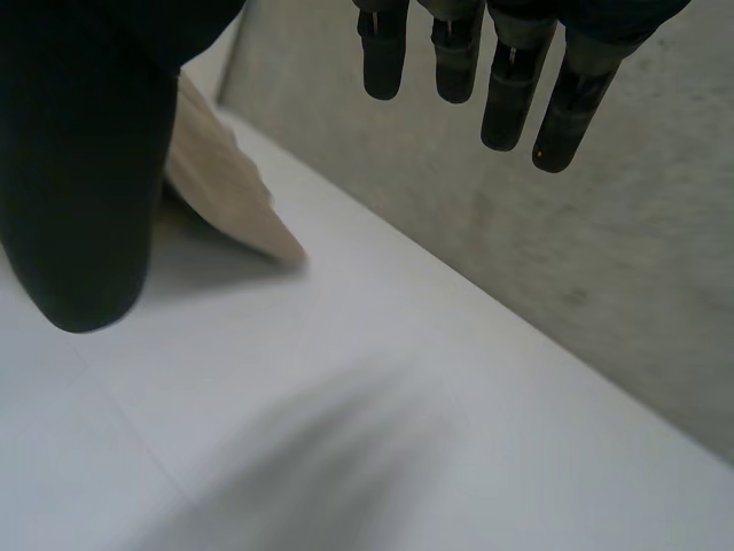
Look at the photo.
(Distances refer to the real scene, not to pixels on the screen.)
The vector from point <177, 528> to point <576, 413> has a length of 16.5 in.
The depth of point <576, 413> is 19.0 in.
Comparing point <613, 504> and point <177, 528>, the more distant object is point <613, 504>.
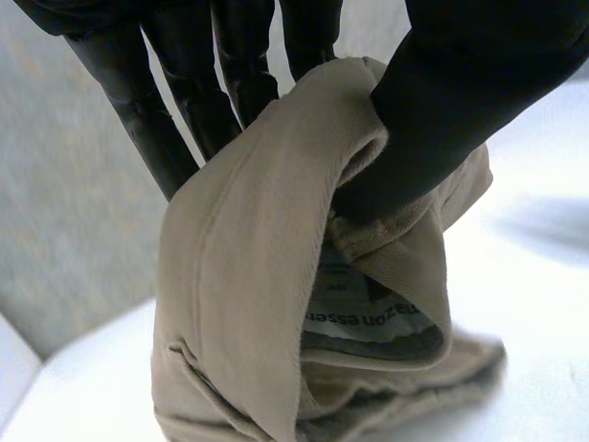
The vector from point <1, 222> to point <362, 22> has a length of 29.0 in.
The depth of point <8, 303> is 26.0 in.
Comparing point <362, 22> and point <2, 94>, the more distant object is point <362, 22>.
